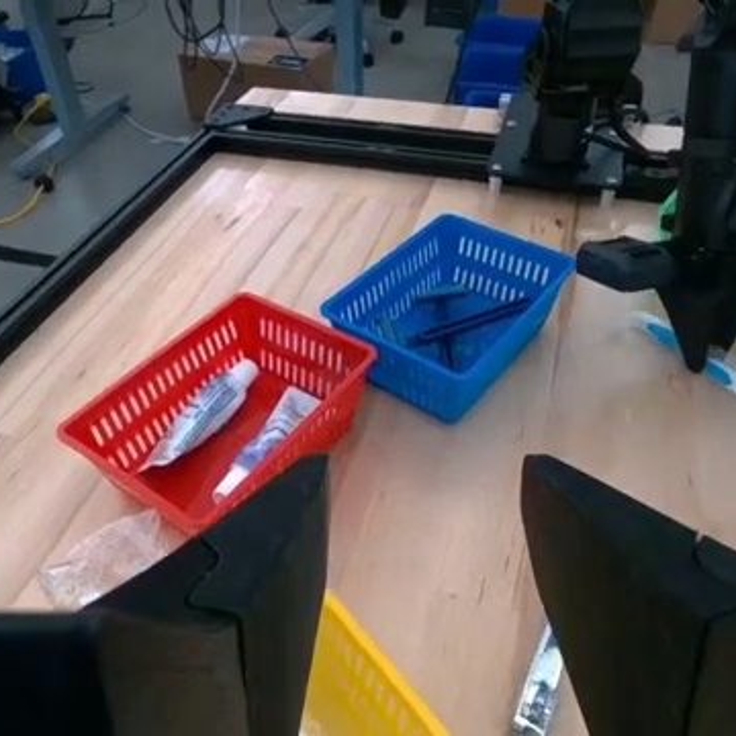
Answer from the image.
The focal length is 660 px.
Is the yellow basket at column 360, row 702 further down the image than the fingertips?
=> Yes.
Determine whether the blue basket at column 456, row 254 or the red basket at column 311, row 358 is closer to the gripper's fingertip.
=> The red basket.
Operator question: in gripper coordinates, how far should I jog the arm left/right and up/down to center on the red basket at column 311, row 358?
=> 4.8 cm left; 7.9 cm down.
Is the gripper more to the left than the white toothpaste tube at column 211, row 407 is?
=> No.
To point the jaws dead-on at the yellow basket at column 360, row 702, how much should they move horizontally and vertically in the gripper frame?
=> 1.4 cm left; 16.1 cm down.
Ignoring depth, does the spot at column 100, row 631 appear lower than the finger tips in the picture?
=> Yes.
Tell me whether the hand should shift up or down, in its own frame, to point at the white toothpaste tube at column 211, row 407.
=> Down.
